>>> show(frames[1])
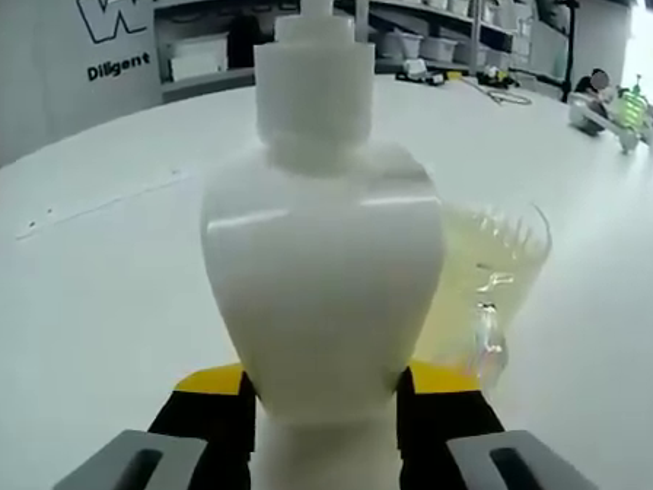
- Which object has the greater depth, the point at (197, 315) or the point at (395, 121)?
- the point at (395, 121)
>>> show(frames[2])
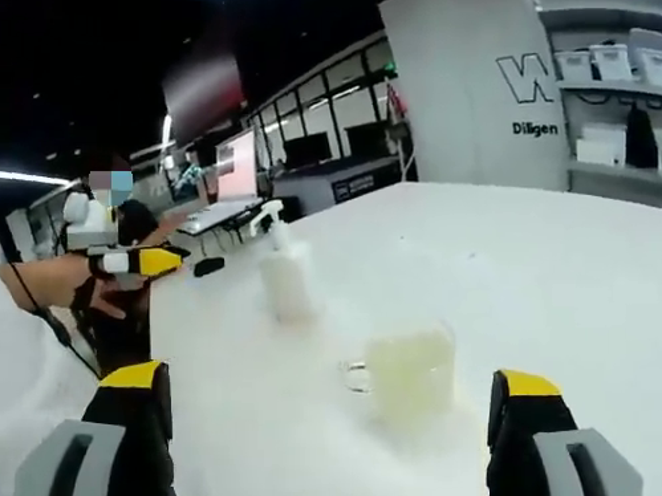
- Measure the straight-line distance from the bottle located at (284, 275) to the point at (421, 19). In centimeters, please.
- 299.7 centimeters
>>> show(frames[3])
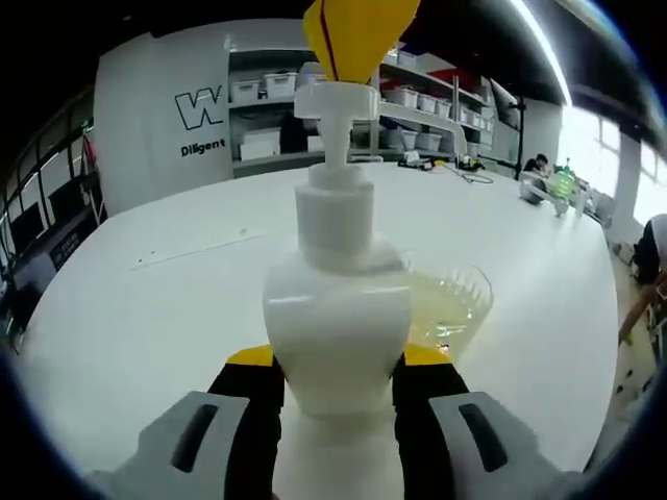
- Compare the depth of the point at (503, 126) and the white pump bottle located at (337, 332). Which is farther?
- the point at (503, 126)
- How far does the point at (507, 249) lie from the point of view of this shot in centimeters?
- 34.0 centimeters
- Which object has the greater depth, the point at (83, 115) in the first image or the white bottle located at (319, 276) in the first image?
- the point at (83, 115) in the first image
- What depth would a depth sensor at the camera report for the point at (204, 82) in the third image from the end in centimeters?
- 172.9 centimeters
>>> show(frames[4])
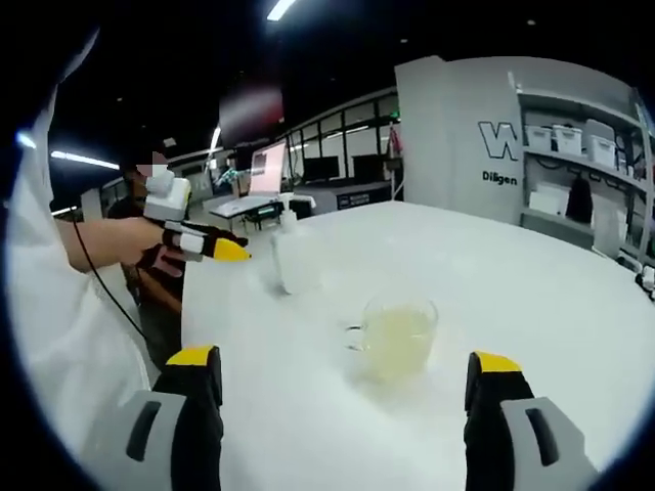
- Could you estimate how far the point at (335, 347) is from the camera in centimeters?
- 29.2 centimeters
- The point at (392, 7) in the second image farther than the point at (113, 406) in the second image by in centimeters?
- 210.9 centimeters
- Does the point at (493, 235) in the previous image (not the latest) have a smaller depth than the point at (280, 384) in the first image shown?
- nope
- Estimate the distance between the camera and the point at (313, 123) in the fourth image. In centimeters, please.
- 405.7 centimeters
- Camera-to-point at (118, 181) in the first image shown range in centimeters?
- 36.2 centimeters
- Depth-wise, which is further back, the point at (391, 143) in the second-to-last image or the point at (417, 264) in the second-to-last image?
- the point at (391, 143) in the second-to-last image
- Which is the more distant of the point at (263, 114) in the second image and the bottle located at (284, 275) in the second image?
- the point at (263, 114) in the second image
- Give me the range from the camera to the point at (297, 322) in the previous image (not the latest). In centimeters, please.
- 7.6 centimeters
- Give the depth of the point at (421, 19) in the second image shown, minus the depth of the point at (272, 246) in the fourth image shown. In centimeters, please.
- 160.4 centimeters
